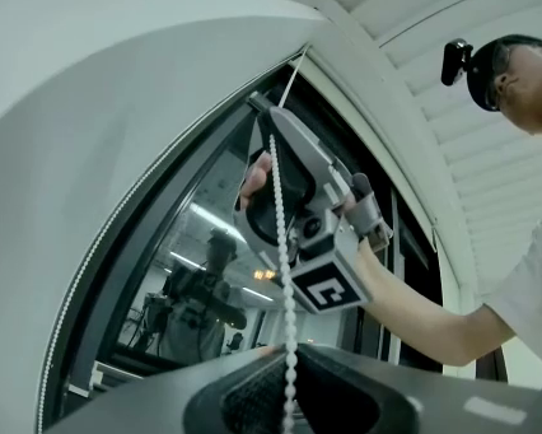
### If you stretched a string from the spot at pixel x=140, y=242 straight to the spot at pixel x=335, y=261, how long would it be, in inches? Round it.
approx 11 in

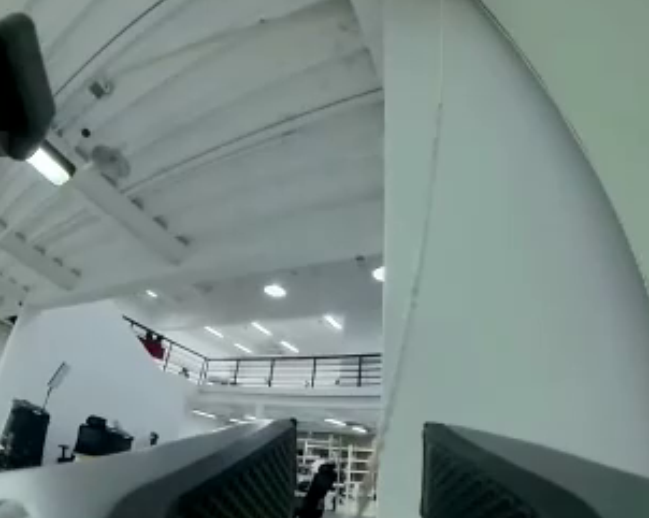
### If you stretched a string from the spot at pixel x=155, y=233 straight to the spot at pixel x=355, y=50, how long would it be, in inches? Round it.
approx 71 in

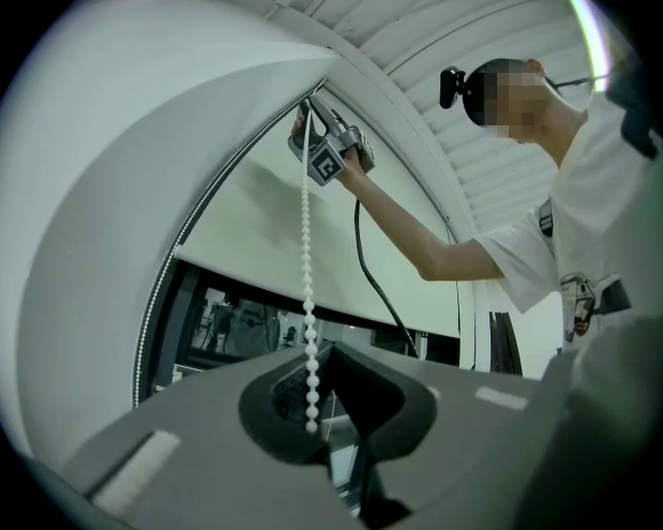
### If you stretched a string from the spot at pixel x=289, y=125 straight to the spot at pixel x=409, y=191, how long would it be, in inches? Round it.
approx 33 in

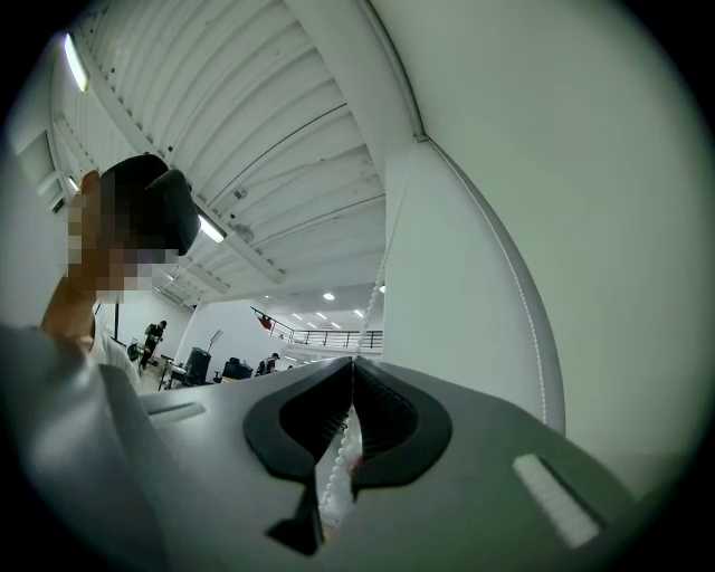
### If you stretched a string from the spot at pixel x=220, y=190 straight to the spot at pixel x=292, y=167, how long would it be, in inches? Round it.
approx 33 in

